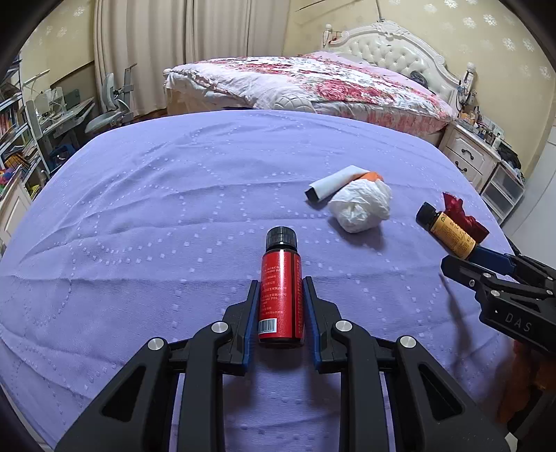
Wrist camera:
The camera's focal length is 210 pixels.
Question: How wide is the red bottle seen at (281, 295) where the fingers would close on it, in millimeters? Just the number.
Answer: 22

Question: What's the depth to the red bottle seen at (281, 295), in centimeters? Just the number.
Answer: 10.3

